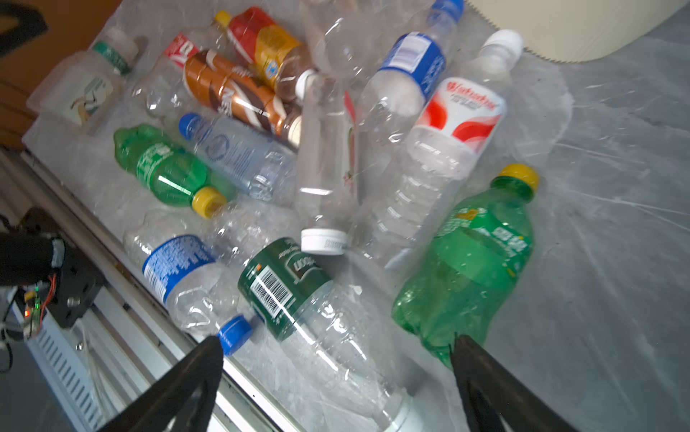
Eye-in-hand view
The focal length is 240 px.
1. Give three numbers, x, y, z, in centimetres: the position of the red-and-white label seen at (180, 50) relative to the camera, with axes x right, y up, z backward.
[-19.0, 18.1, -29.4]
